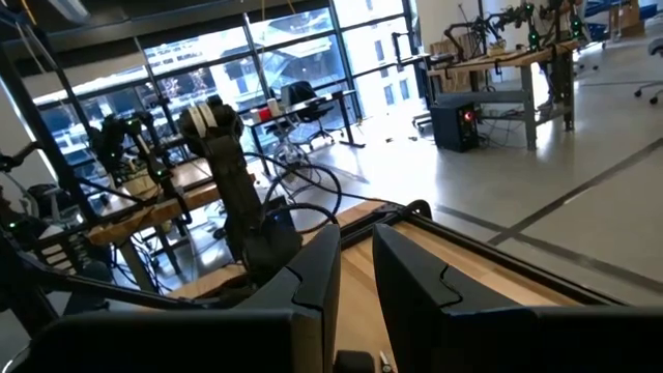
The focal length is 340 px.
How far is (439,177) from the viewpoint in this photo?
122.15 inches

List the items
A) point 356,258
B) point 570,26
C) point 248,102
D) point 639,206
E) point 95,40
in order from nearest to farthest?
point 356,258 < point 639,206 < point 570,26 < point 95,40 < point 248,102

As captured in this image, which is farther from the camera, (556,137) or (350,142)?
(350,142)

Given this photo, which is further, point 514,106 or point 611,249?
point 514,106

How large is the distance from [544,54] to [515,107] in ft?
1.84

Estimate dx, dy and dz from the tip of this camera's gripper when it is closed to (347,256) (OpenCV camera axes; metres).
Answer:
(0.030, 0.145, 0.648)

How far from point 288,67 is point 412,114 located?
6.328 feet

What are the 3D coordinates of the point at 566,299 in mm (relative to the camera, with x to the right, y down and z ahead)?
(346, 171, 489)

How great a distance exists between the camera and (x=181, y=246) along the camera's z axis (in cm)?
286.7

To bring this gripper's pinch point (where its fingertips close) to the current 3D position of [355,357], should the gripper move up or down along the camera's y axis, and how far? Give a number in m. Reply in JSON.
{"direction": "down", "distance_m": 0.165}

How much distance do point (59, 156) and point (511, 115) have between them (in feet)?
11.58

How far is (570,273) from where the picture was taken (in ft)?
5.34

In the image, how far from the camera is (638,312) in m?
0.04

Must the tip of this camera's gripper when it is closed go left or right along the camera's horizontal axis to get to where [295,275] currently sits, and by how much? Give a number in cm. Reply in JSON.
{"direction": "left", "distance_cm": 1.8}

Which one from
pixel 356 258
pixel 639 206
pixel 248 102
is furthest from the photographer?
pixel 248 102

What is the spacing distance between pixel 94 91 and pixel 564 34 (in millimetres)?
5001

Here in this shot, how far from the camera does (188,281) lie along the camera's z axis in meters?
2.34

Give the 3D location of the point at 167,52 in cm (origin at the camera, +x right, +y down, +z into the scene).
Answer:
(-203.0, -163.7, 419.5)

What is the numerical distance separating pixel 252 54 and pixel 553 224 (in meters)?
4.09

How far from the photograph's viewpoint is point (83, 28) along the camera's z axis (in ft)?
12.33

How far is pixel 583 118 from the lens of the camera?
350.1 centimetres

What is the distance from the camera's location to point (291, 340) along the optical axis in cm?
4.1

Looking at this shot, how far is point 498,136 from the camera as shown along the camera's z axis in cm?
351.8

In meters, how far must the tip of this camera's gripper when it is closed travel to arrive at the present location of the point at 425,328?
0.05

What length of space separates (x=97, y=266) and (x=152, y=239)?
1324 millimetres

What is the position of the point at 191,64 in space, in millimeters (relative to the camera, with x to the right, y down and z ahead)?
(-1783, -1526, 4328)

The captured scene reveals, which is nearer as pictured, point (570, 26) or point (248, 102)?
point (570, 26)
